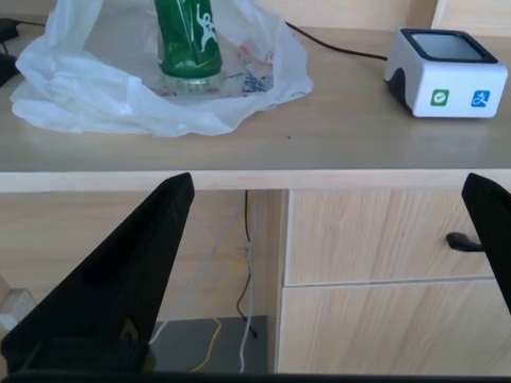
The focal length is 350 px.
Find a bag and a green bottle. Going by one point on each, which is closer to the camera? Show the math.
Bag: pixel (94, 89), depth ≈ 25.1 cm
Green bottle: pixel (191, 60), depth ≈ 36.6 cm
Comparison: 25.1 < 36.6
Closer: bag
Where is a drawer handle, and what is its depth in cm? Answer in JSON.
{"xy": [460, 244], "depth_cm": 35.6}
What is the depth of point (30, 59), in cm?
33.6
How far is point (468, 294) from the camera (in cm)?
42.9
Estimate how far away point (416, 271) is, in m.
0.393
